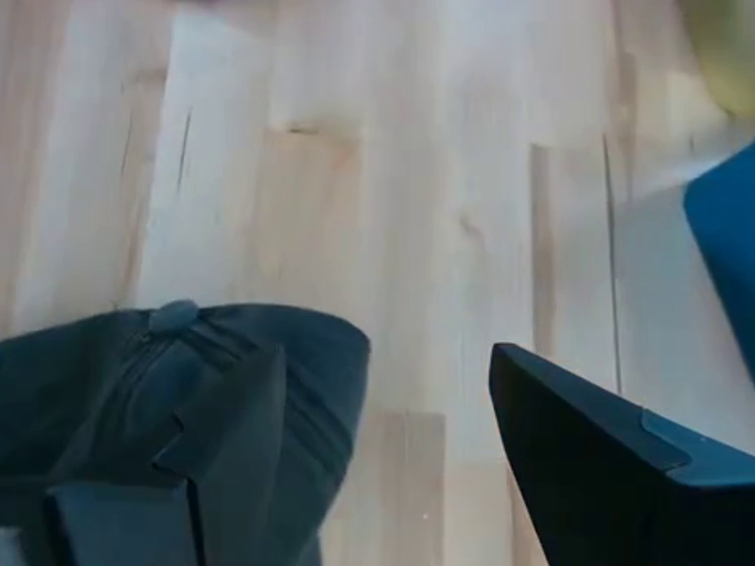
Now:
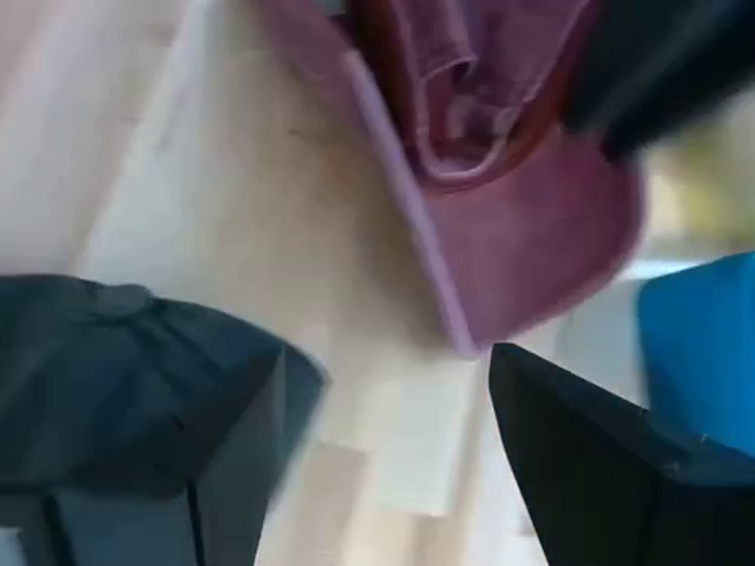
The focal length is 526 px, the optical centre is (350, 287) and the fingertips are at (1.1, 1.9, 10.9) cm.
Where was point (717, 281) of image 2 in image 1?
out of view
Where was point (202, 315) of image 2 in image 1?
[243, 311]
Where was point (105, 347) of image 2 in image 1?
[164, 357]
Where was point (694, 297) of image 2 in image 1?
[739, 187]
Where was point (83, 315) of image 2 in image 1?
[141, 337]
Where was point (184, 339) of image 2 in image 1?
[230, 332]
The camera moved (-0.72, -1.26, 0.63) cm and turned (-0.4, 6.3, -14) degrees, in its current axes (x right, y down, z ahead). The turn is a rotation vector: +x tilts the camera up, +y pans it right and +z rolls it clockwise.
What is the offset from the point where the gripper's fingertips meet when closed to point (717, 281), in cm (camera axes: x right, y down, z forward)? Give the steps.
In image 1: out of view, so can't triangulate
Depth by eye ≈ 25.3 cm
Right of the camera ≈ 17.9 cm
Down from the camera ≈ -0.3 cm
From the fingertips = (right, down, depth) - fingertips = (17.9, -0.3, 25.3) - (1.1, 1.9, 10.9) = (16.8, -2.2, 14.4) cm
Between the fingers? no
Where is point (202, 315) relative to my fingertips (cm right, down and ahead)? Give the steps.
In image 1: (243, 311)
Lens distortion: small
Without the rotation = (243, 311) rotated by (0.4, -6.3, 14) degrees = (179, 273)
Parallax in y = 273 - 315 = -42 px
Pixels from centre = 273 - 287 = -14 px
Depth = (focal length * move down - pixels from centre * move ahead) / parallax = (526 * (-1.26) - (-14) * 0.63) / (-42) = (-662.76 - (-8.82)) / (-42) = -653.94 / (-42) = 15.6 cm
Right of the camera = (x - centre x) * depth / focal length = (202 - 350) * 15.6 / 526 = -4.4 cm
Down from the camera = (y - centre y) * depth / focal length = (315 - 287) * 15.6 / 526 = 0.8 cm
From the fingertips = (right, down, depth) - fingertips = (-4.4, 0.8, 15.6) - (1.1, 1.9, 10.9) = (-5.5, -1.1, 4.7) cm
Between the fingers? no
